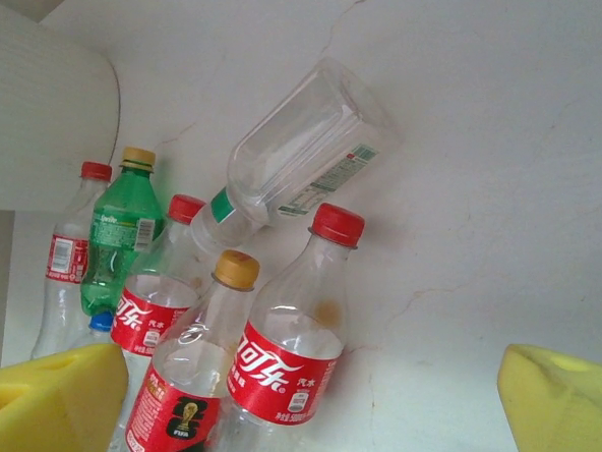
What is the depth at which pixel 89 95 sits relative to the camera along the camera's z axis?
1.469ft

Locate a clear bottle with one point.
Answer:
[299, 152]

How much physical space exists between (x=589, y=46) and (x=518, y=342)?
15.6 cm

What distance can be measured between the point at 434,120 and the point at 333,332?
14.3cm

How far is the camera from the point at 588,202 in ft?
0.633

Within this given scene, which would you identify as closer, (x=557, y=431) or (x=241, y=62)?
(x=557, y=431)

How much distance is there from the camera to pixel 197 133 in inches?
15.20

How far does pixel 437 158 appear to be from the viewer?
0.792ft

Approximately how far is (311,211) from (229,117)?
0.132 metres

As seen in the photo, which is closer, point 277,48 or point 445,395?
point 445,395

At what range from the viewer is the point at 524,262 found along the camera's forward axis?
207 millimetres

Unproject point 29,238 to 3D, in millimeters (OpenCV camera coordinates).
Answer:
(-414, 19, 612)

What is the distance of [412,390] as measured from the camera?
237 mm

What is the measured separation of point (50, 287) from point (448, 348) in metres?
0.396

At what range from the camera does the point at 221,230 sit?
289 millimetres

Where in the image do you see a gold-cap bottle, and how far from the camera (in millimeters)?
[192, 375], 270 millimeters

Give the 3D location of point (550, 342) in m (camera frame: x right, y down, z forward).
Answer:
(0.125, 0.058, 0.197)

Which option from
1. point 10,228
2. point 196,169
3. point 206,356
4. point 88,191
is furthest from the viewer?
point 10,228

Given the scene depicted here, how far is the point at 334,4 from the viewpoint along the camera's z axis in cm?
30.1
